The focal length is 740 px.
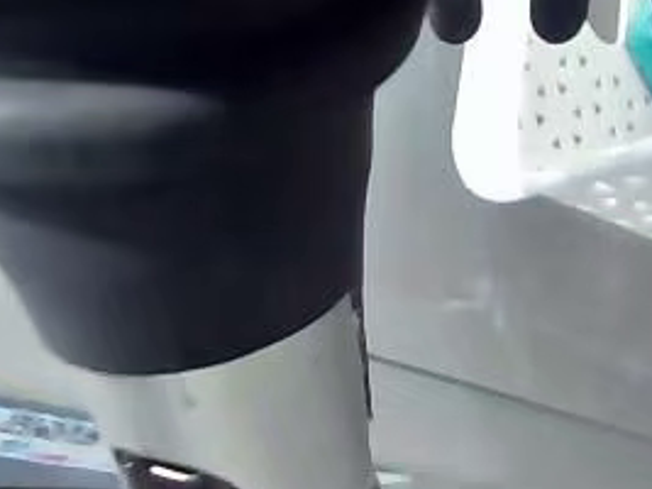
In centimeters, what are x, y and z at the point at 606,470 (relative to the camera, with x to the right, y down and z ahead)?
(10.7, 8.7, 27.3)

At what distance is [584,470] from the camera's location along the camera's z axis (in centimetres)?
26.7

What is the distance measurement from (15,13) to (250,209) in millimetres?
19

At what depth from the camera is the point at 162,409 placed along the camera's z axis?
67 millimetres

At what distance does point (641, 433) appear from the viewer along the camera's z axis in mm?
287

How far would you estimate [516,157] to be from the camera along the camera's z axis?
0.210 metres

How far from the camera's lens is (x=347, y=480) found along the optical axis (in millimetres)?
78

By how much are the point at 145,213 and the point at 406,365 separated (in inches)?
7.61

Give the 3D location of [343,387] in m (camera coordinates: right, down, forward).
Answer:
(0.002, 0.014, 0.073)

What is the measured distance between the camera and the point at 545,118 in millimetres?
219

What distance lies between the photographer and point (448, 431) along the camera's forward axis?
241mm

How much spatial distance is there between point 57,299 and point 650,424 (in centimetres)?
28.5

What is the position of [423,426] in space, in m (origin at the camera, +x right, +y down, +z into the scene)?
(0.031, 0.058, 0.238)

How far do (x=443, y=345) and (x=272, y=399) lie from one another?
0.615 ft

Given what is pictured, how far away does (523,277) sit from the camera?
0.276 m

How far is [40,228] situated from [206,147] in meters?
0.014

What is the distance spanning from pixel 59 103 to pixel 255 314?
0.021 m

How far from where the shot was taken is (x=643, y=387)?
29.5 cm
